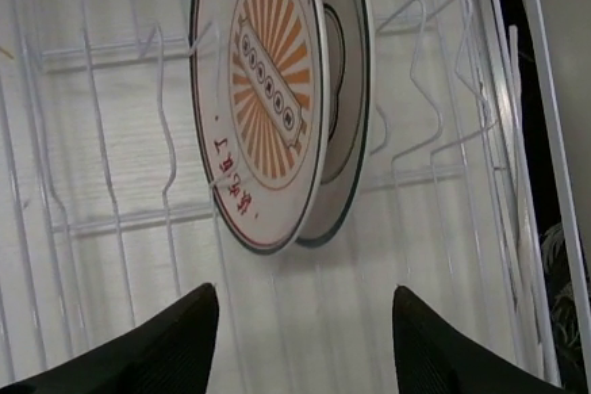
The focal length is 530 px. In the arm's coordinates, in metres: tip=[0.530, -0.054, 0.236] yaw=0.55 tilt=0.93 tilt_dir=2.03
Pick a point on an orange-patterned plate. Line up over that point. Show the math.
Orange-patterned plate: at (260, 68)
Going straight down, the gripper lands at: (279, 274)
Error right in the picture ≈ -0.014 m
Error up in the picture ≈ 0.111 m
Picture right, in the arm's axes = (cos(yaw), sin(yaw)) = (cos(0.55), sin(0.55)) = (0.853, 0.523)
Picture up, in the arm's axes = (-sin(yaw), cos(yaw)) = (-0.523, 0.853)
Move = error right · picture right + error up · picture up = -0.014 · (0.853, 0.523) + 0.111 · (-0.523, 0.853) = (-0.070, 0.087) m
Goal = tip + move = (0.530, -0.054) + (-0.070, 0.087) = (0.460, 0.033) m
Distance to move = √((-0.070)² + 0.087²) = 0.112 m
Lined up already (within 0.02 m)? 0.112 ≥ 0.02, so no
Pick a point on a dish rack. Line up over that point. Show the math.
Dish rack: at (46, 48)
Going straight down, the gripper lands at: (279, 274)
Error right in the picture ≈ -0.157 m
Error up in the picture ≈ 0.150 m
Picture right, in the arm's axes = (cos(yaw), sin(yaw)) = (cos(0.55), sin(0.55)) = (0.853, 0.523)
Picture up, in the arm's axes = (-sin(yaw), cos(yaw)) = (-0.523, 0.853)
Move = error right · picture right + error up · picture up = -0.157 · (0.853, 0.523) + 0.150 · (-0.523, 0.853) = (-0.212, 0.046) m
Goal = tip + move = (0.530, -0.054) + (-0.212, 0.046) = (0.318, -0.008) m
Distance to move = √((-0.212)² + 0.046²) = 0.217 m
Lined up already (within 0.02 m)? 0.217 ≥ 0.02, so no
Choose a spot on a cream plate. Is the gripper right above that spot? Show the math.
Cream plate: at (356, 114)
Going straight down, the gripper lands at: (279, 274)
Error right in the picture ≈ 0.025 m
Error up in the picture ≈ 0.070 m
Picture right, in the arm's axes = (cos(yaw), sin(yaw)) = (cos(0.55), sin(0.55)) = (0.853, 0.523)
Picture up, in the arm's axes = (-sin(yaw), cos(yaw)) = (-0.523, 0.853)
Move = error right · picture right + error up · picture up = 0.025 · (0.853, 0.523) + 0.070 · (-0.523, 0.853) = (-0.015, 0.073) m
Goal = tip + move = (0.530, -0.054) + (-0.015, 0.073) = (0.515, 0.019) m
Distance to move = √((-0.015)² + 0.073²) = 0.075 m
Lined up (within 0.02 m)? 0.075 ≥ 0.02, so no
